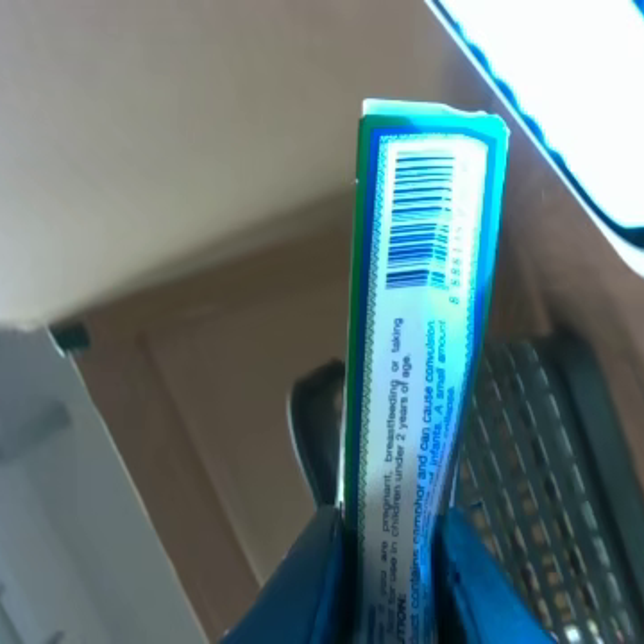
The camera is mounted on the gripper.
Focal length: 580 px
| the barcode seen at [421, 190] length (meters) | 0.017 |
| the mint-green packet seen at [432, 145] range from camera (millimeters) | 73 |
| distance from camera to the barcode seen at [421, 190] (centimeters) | 7.4 |
